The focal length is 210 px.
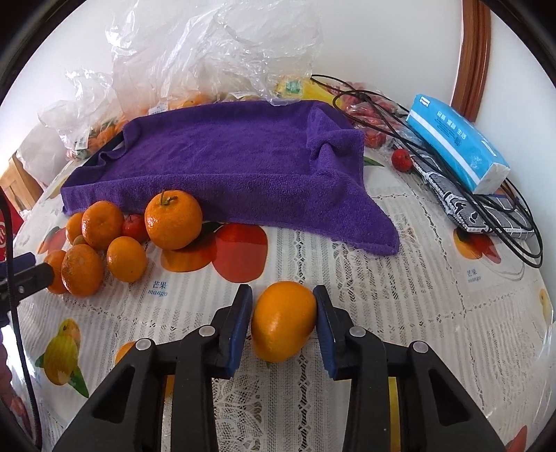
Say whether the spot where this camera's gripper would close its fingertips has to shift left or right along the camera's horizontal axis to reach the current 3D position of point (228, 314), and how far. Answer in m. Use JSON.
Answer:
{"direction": "left", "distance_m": 0.025}

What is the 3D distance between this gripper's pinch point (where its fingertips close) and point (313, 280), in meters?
0.021

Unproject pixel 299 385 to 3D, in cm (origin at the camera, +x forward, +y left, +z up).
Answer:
(9.3, -0.9, -7.8)

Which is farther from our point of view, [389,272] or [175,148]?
[175,148]

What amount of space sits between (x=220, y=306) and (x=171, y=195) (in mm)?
81

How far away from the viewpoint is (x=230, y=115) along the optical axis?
28.2 centimetres

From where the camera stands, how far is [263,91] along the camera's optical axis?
21.7 cm

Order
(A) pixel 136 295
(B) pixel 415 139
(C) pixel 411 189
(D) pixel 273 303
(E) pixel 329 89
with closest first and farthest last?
(D) pixel 273 303
(A) pixel 136 295
(C) pixel 411 189
(B) pixel 415 139
(E) pixel 329 89

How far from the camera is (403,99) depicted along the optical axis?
361 millimetres

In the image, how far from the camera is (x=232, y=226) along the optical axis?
16.1 cm

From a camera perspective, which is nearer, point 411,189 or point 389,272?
point 389,272

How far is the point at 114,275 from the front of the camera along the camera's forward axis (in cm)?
11.5

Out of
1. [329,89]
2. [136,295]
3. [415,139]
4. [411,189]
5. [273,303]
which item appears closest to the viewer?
[273,303]

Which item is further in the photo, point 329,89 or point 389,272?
point 329,89

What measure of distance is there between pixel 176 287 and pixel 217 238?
0.048 meters

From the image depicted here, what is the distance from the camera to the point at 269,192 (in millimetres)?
143

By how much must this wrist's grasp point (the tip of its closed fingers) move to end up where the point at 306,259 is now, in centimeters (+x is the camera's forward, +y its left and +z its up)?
(1.4, -1.5, 2.1)

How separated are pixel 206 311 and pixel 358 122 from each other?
0.830 feet

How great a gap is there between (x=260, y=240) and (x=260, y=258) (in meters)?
0.015

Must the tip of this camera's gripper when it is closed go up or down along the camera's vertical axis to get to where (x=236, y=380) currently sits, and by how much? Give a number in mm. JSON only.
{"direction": "down", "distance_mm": 40}

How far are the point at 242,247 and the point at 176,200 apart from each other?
5.7cm

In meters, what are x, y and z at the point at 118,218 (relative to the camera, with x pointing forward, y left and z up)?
(0.140, 0.137, 0.015)

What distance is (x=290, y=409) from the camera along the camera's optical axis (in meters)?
0.084

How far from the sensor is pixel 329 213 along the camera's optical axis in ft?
0.478

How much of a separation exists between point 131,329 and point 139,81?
35.6cm

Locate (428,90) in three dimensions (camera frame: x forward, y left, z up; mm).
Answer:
(326, -347, 345)

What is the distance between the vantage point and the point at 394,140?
0.743ft
